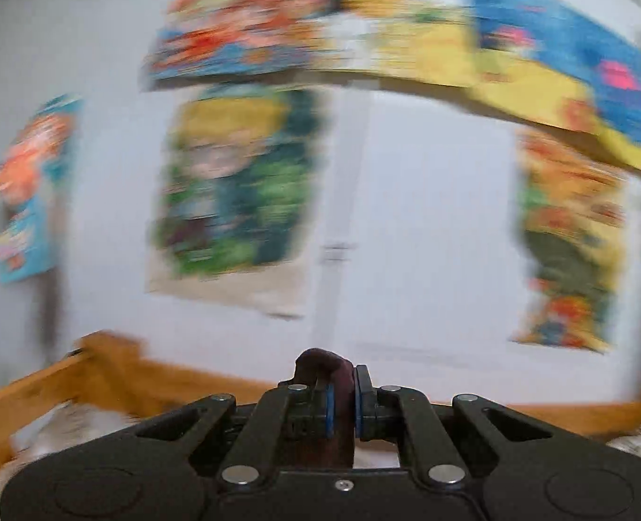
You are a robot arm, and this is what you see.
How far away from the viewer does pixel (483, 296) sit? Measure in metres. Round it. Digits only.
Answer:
0.50
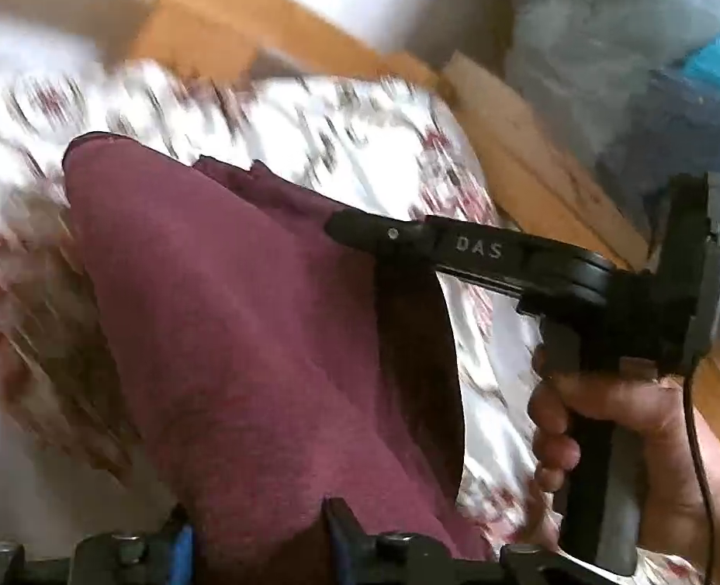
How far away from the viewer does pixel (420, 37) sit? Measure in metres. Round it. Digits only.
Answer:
0.72
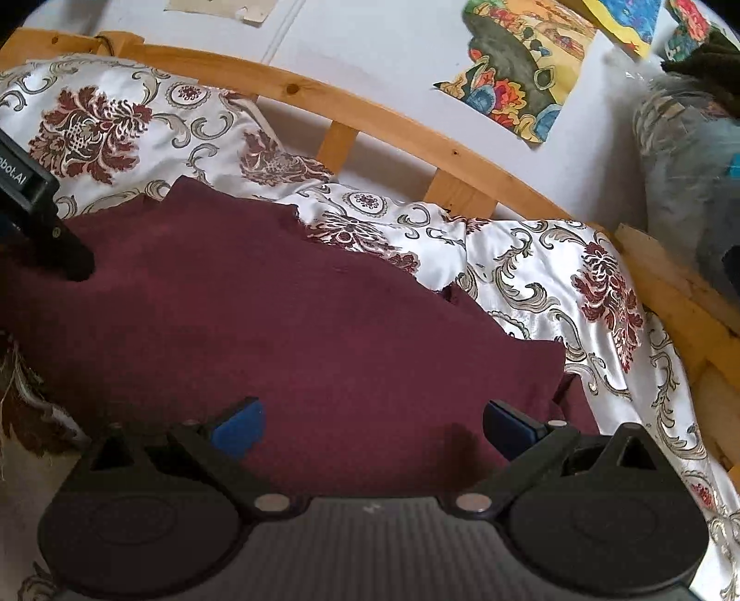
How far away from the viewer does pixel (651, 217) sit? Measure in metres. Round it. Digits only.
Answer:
0.45
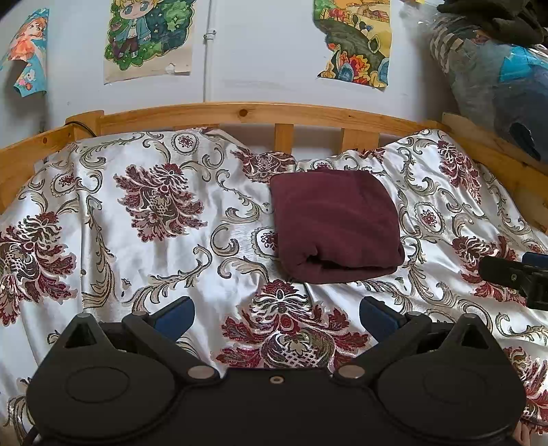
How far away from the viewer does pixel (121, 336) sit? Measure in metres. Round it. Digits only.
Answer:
0.08
